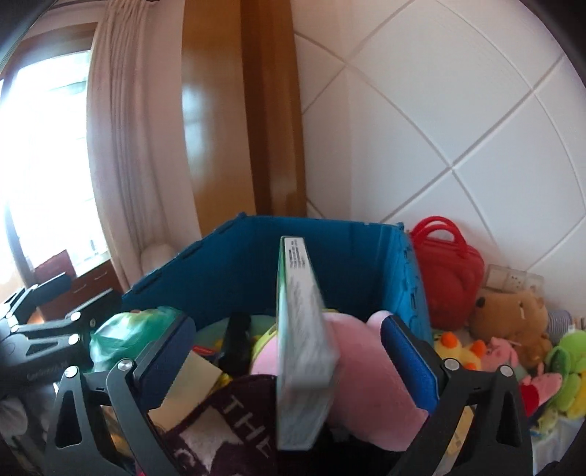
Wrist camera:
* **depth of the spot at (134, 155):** 97.5 cm
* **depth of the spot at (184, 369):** 17.4 cm
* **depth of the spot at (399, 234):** 40.2 cm
